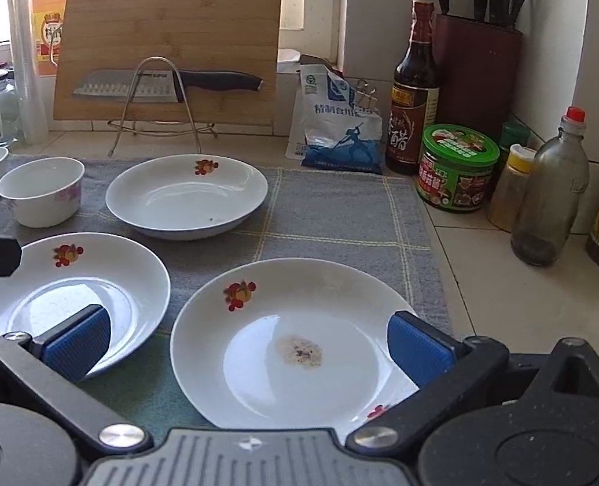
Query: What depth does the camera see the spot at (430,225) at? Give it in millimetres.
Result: 502 mm.
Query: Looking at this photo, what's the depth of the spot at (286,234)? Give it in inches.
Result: 18 in.
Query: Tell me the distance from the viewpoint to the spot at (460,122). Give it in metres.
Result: 0.57 m.
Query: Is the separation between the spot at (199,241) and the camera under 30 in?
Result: Yes.
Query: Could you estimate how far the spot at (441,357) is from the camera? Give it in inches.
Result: 4 in.
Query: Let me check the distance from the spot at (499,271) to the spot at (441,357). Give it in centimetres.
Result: 38 cm.
